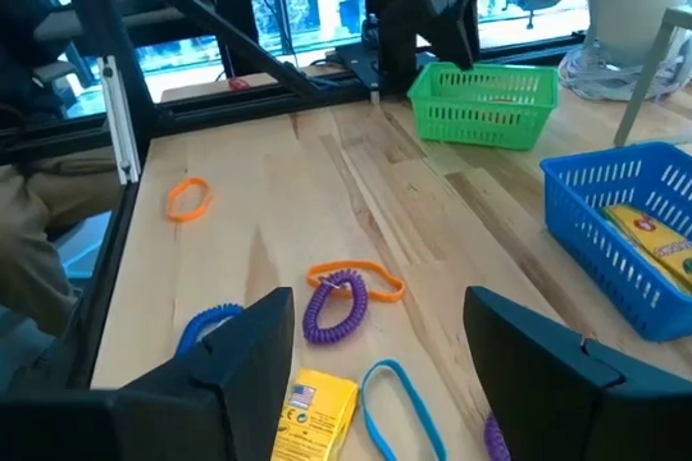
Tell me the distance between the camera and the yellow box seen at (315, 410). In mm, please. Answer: 231 millimeters or so.
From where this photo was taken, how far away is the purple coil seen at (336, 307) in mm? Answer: Roughly 304 millimeters.
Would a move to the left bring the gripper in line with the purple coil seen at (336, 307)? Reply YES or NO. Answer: YES
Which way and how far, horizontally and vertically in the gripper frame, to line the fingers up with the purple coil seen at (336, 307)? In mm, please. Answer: Move the gripper 20 millimeters left and 105 millimeters down.
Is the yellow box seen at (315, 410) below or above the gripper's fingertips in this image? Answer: The yellow box seen at (315, 410) appears below the gripper's fingertips in the image.
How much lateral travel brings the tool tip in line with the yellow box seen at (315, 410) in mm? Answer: I'd say 29 millimeters left.
